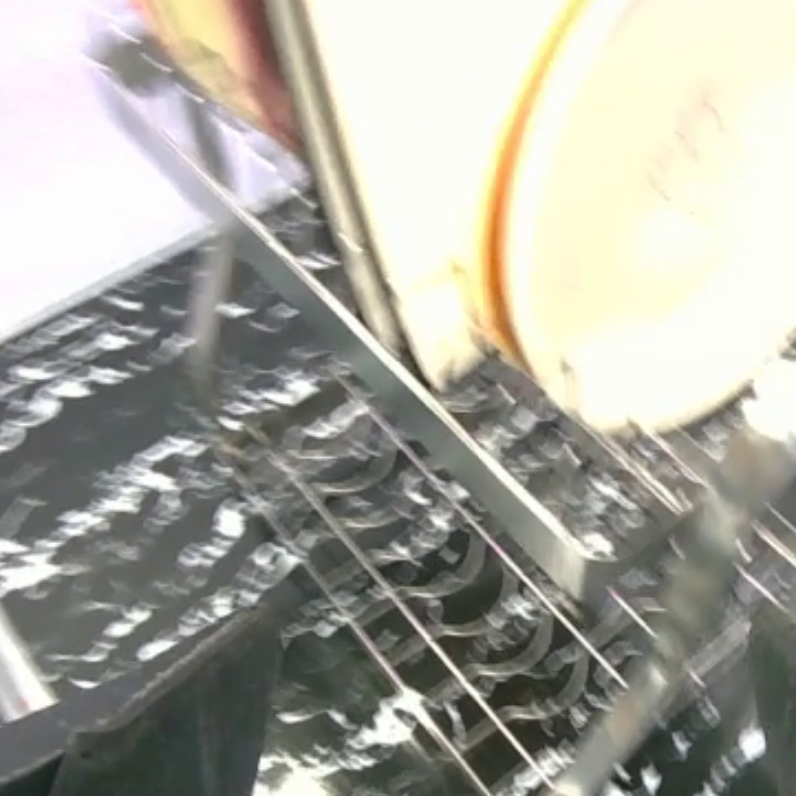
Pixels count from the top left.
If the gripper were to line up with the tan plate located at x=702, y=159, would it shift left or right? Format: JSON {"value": "right"}
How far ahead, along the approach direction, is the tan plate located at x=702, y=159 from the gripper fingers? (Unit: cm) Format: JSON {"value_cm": 19.2}
